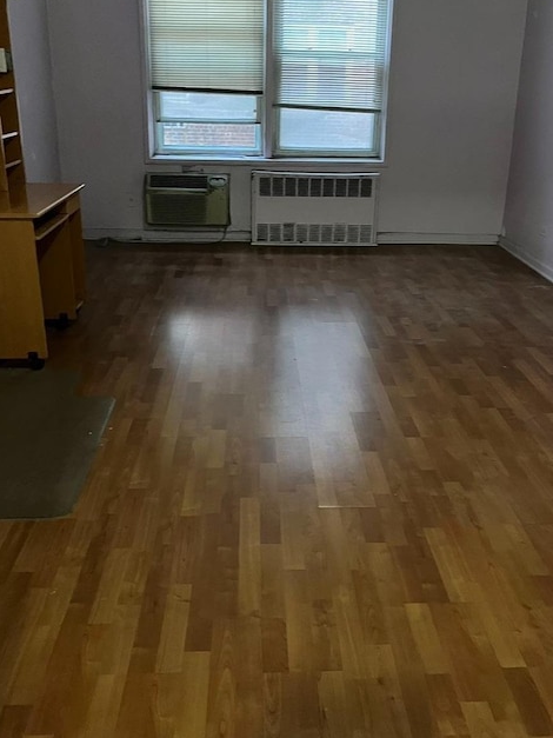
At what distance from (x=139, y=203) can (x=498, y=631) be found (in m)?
5.00

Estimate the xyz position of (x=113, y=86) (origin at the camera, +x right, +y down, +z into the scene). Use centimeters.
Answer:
(-138, -239, 583)

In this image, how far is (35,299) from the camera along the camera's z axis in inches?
141

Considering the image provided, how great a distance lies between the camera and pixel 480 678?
1.94 m

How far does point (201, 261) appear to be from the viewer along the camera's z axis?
5691 millimetres

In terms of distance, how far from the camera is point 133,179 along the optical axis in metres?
6.09

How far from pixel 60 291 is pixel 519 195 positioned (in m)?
3.97

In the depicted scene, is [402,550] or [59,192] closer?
[402,550]

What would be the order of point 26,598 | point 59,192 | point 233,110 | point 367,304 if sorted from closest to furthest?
point 26,598 < point 59,192 < point 367,304 < point 233,110

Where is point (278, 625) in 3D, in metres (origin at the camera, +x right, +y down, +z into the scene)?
(0.01, 0.75, 2.11)

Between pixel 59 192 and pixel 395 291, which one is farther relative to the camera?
pixel 395 291

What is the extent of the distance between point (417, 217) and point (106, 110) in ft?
9.52

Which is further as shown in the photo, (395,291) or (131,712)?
(395,291)

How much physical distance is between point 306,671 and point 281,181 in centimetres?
475

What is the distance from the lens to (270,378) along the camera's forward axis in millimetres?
3652

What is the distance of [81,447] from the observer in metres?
3.00

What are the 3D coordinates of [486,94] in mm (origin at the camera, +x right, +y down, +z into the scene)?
(1844, -2407, 5988)

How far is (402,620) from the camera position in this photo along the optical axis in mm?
2127

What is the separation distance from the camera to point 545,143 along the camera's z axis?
5.44m

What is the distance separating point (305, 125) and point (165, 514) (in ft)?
14.6

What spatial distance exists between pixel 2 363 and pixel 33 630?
78.5 inches

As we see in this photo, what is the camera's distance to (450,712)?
1.84 m

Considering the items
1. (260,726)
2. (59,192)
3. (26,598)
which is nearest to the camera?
(260,726)
